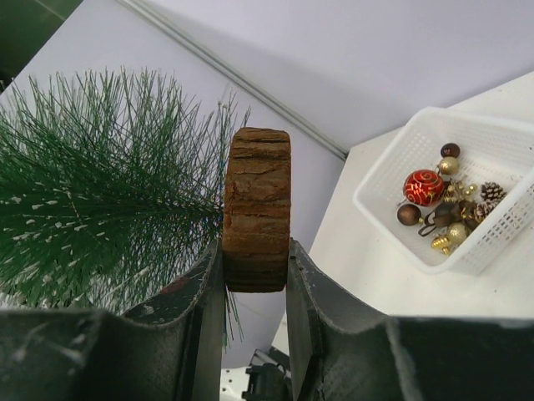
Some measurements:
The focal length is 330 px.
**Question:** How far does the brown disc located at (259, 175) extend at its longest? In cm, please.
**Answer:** 6.8

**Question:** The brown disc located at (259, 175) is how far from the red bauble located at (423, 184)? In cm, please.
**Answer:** 60.6

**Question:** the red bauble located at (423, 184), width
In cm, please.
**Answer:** 7.2

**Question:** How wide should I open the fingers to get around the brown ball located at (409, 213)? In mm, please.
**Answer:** 45

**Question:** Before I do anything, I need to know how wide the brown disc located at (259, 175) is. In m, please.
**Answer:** 0.025

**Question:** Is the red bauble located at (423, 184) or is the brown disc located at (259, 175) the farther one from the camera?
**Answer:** red bauble

